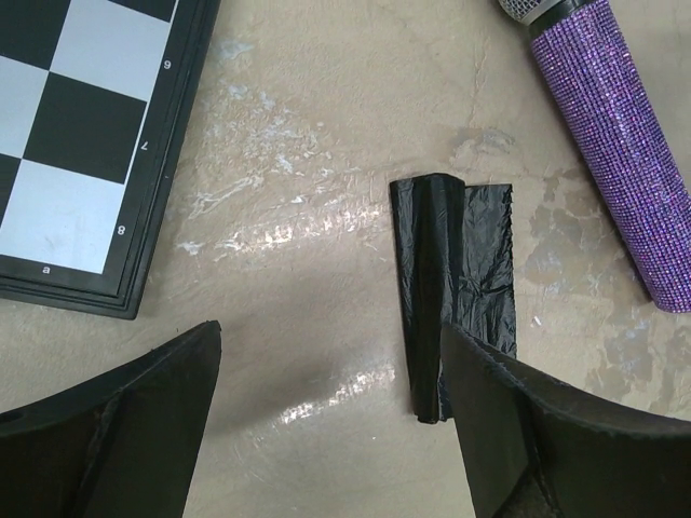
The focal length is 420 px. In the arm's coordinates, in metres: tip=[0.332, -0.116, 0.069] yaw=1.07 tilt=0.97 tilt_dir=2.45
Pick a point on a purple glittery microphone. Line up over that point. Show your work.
Purple glittery microphone: at (581, 53)
Going straight down, the gripper lands at: (302, 324)
Offset right in the image ≈ 0.140 m
Offset up in the image ≈ 0.142 m
Image right, in the arm's axes = (cos(yaw), sin(yaw)) = (cos(1.07), sin(1.07)) = (0.480, 0.877)
Image up, in the arm's axes = (-sin(yaw), cos(yaw)) = (-0.877, 0.480)
Move = offset right × image right + offset up × image up = 0.140 × (0.480, 0.877) + 0.142 × (-0.877, 0.480) = (-0.057, 0.191) m
Target = tip + move = (0.332, -0.116) + (-0.057, 0.191) = (0.275, 0.075) m
Length of the move = √((-0.057)² + 0.191²) = 0.199 m
Lined up to begin with (within 0.02 m)? 0.199 ≥ 0.02, so no
